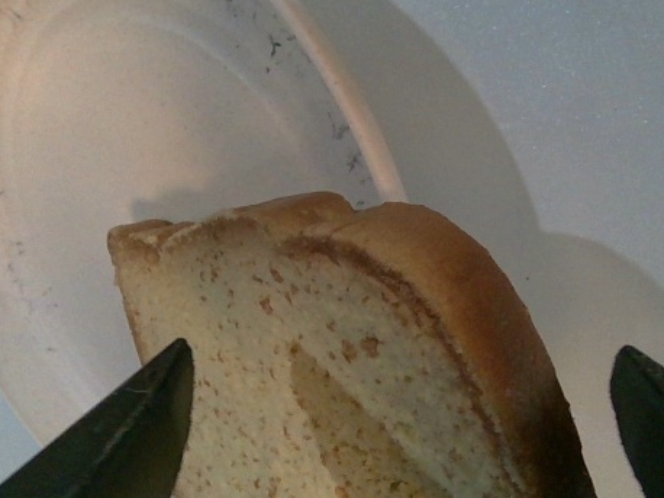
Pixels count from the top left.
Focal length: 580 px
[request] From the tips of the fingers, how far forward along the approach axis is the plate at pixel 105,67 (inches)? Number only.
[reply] 4.1
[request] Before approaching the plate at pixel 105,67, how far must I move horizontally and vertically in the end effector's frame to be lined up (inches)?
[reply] left by 3.4; up by 1.0
